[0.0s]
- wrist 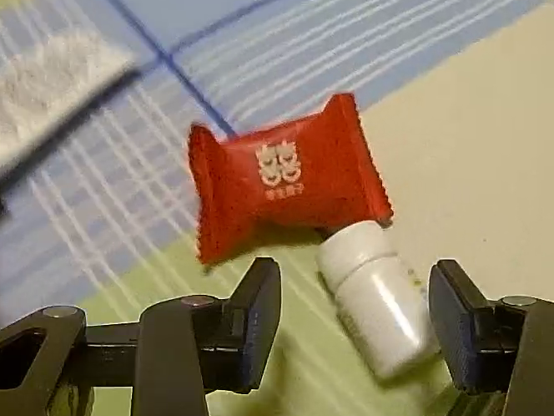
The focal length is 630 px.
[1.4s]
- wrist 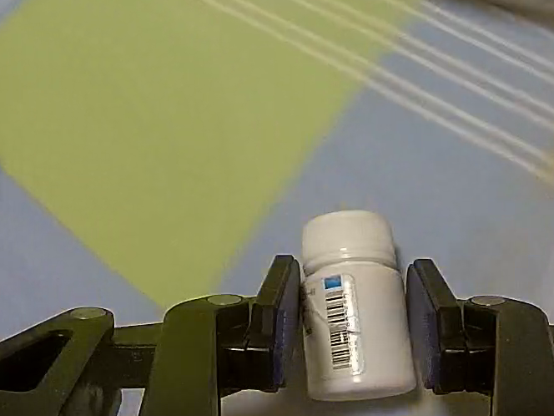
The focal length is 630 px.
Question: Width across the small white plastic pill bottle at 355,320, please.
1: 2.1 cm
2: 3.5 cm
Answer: 1: 2.1 cm

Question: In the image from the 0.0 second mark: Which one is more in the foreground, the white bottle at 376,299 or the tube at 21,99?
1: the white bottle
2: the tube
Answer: 1: the white bottle

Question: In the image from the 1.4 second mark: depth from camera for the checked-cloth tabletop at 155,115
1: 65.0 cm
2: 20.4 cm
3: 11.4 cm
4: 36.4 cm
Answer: 2: 20.4 cm

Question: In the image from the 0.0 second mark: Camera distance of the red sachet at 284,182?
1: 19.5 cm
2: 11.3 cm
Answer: 1: 19.5 cm

